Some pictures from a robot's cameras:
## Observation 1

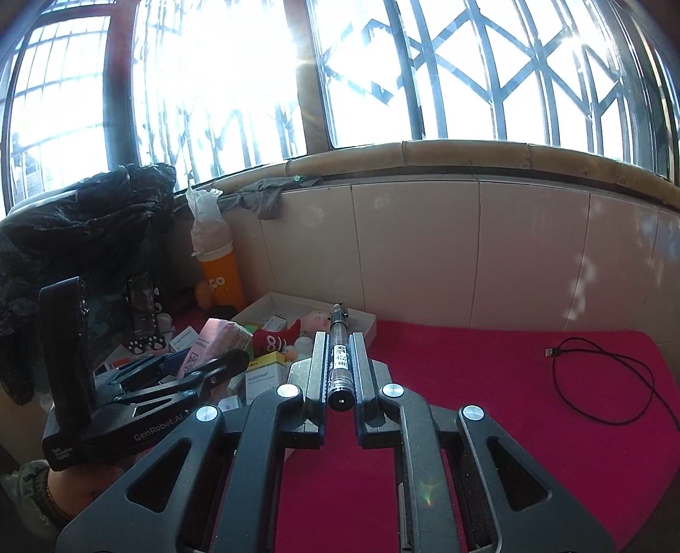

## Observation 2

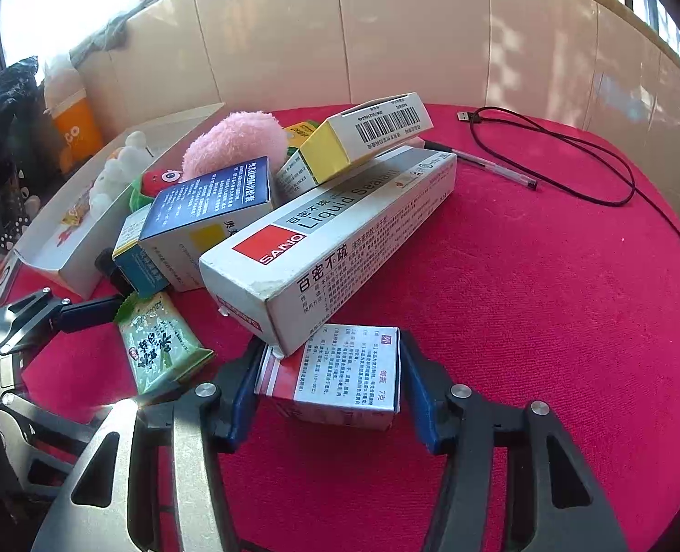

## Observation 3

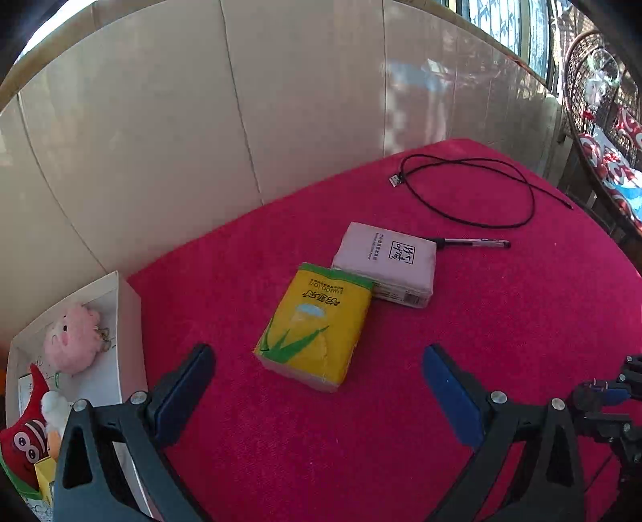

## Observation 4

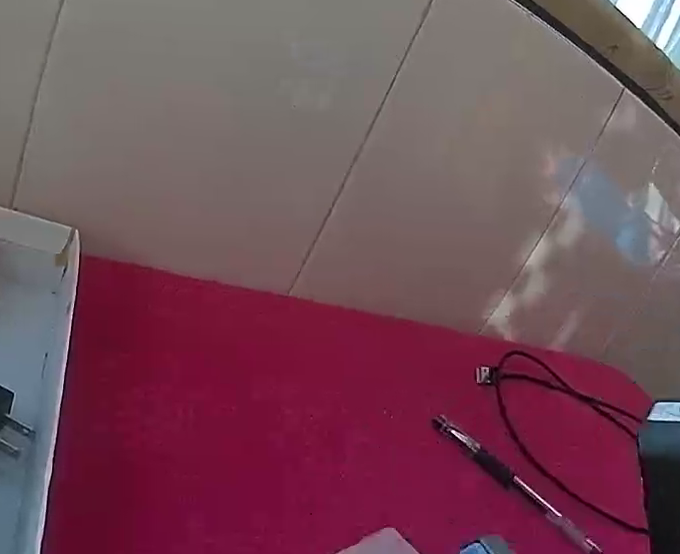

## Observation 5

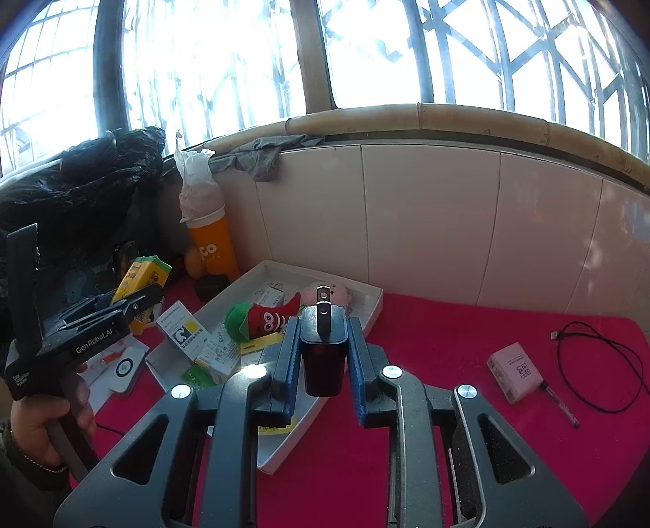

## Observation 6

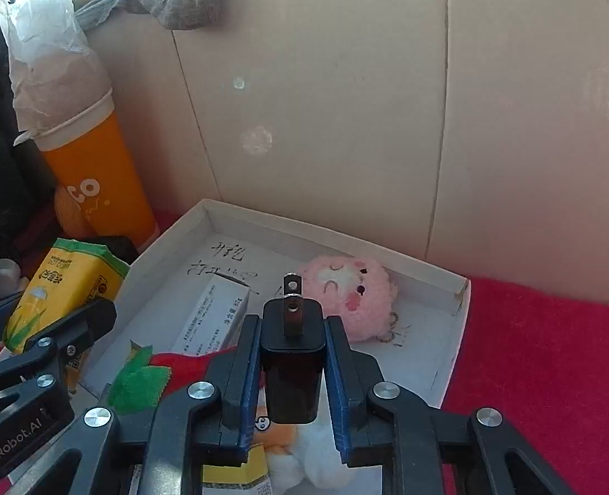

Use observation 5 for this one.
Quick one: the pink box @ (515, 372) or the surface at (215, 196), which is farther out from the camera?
the surface at (215, 196)
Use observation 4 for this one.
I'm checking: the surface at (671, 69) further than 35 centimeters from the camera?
Yes.
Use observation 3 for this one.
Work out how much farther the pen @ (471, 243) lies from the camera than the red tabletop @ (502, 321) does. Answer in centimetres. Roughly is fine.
The gap is 5 centimeters.
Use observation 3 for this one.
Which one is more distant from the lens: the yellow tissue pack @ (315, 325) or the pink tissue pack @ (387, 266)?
The pink tissue pack is further.
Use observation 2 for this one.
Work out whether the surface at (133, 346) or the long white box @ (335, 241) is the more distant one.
Probably the surface at (133, 346).
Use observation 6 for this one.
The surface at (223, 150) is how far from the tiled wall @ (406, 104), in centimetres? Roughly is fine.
It's about 16 centimeters.
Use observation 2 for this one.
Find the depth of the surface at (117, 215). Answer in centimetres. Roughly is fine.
I'd say 19 centimeters.
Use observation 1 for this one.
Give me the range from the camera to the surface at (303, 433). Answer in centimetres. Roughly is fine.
Maybe 7 centimeters.
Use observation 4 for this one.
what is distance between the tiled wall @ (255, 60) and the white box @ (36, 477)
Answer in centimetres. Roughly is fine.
Roughly 25 centimeters in a straight line.
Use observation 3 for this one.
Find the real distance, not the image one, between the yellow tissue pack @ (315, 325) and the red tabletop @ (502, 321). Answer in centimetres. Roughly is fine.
Around 15 centimeters, point to point.
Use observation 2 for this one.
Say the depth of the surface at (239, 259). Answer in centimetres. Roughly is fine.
Roughly 9 centimeters.
